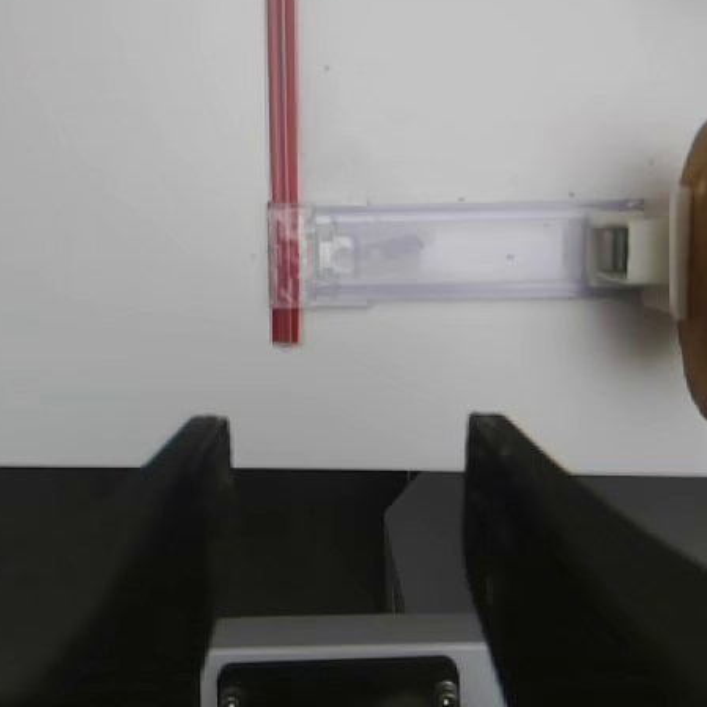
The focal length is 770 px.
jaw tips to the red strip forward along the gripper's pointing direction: 183 millimetres
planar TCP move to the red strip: left: 21 millimetres, up: 33 millimetres
